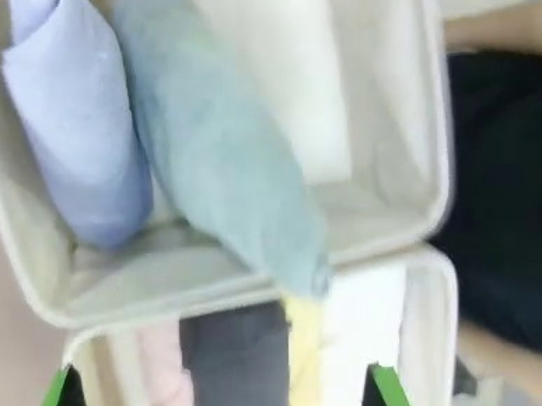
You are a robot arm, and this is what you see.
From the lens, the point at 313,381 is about 16.7 inches away.
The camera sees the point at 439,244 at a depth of 20.6 inches.
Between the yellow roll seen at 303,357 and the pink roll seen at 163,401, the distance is 4.9 inches.
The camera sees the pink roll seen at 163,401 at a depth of 15.7 inches.
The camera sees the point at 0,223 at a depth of 10.2 inches.
